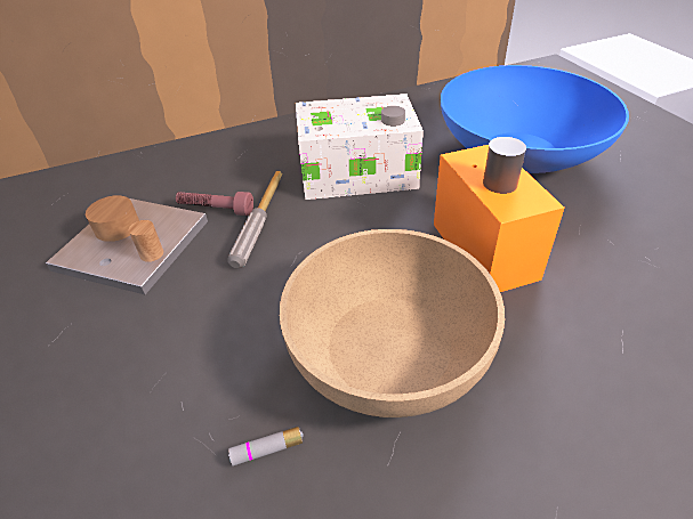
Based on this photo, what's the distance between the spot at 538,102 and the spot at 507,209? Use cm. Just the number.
29
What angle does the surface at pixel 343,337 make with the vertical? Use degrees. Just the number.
90
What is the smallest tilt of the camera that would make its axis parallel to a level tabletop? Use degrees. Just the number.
44
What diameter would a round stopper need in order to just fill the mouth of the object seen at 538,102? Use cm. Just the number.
18
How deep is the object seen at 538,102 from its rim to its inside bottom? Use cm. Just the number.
6
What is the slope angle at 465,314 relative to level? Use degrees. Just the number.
48
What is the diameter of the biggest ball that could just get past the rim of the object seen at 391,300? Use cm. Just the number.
14
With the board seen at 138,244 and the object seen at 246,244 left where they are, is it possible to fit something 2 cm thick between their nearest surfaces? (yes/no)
yes
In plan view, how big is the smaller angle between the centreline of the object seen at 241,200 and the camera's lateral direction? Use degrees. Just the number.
11
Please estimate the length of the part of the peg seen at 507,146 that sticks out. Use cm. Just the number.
3
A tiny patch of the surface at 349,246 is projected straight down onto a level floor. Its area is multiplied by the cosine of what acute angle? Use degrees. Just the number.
86
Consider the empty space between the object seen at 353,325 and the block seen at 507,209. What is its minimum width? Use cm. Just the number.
2
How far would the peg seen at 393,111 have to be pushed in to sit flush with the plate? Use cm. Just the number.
1
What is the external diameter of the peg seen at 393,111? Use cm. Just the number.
2
